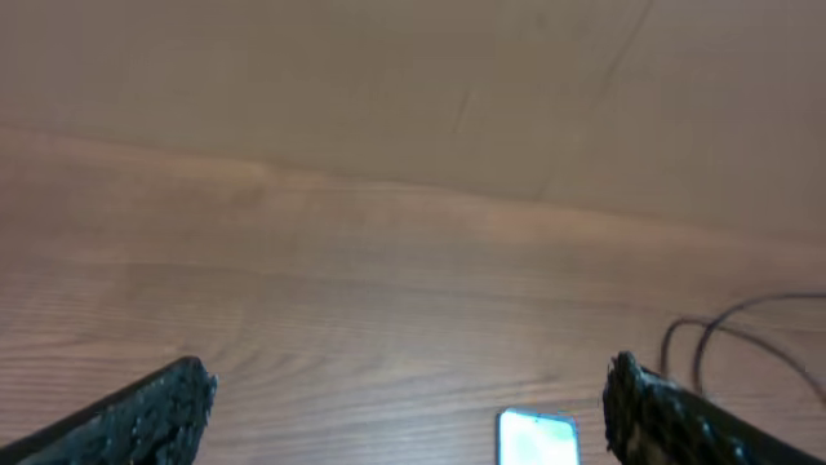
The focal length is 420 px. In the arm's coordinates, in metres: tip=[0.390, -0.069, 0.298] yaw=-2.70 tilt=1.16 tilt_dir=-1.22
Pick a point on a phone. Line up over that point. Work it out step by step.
Phone: at (537, 434)
Going straight down, the gripper lands: below the picture
Offset right in the picture: about 0.182 m
Offset up in the picture: about 0.071 m
Picture right, in the arm's axes = (cos(yaw), sin(yaw)) = (cos(-2.70), sin(-2.70)) = (-0.904, -0.427)
Picture up, in the arm's axes = (-sin(yaw), cos(yaw)) = (0.427, -0.904)
Move = offset right * picture right + offset up * picture up = 0.182 * (-0.904, -0.427) + 0.071 * (0.427, -0.904) = (-0.134, -0.142) m
New position = tip + move = (0.390, -0.069) + (-0.134, -0.142) = (0.256, -0.211) m
Length of the move = sqrt((-0.134)^2 + (-0.142)^2) = 0.195 m
Lined up before the move (within 0.02 m)? 0.195 >= 0.02, so no
